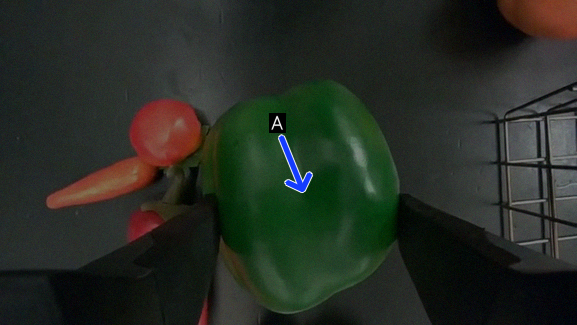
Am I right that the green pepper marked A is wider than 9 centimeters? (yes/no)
no
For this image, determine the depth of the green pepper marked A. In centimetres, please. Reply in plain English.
9.3 centimeters or so.
